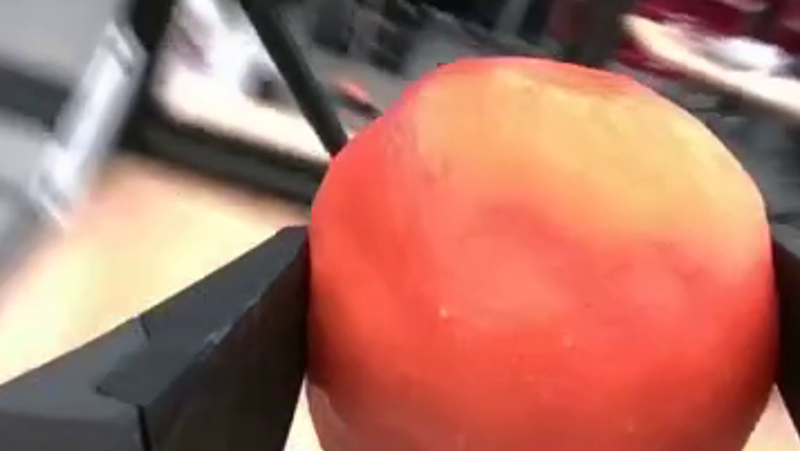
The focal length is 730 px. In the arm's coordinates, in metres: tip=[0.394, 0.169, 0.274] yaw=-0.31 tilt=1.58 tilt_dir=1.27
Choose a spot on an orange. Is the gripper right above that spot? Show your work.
Orange: pixel (547, 308)
Going straight down, the gripper lands at: (528, 252)
Gap right in the image ≈ -0.002 m
Gap up in the image ≈ -0.026 m
Image right, in the arm's axes = (cos(yaw), sin(yaw)) = (cos(-0.31), sin(-0.31)) = (0.952, -0.305)
Image up, in the arm's axes = (-sin(yaw), cos(yaw)) = (0.305, 0.952)
Move = gap right · image right + gap up · image up = -0.002 · (0.952, -0.305) + (-0.026) · (0.305, 0.952) = (-0.010, -0.024) m
Target = tip + move = (0.394, 0.169) + (-0.010, -0.024) = (0.384, 0.145) m
Length of the move = √((-0.010)² + (-0.024)²) = 0.026 m
Lined up (within 0.02 m)? 0.026 ≥ 0.02, so no
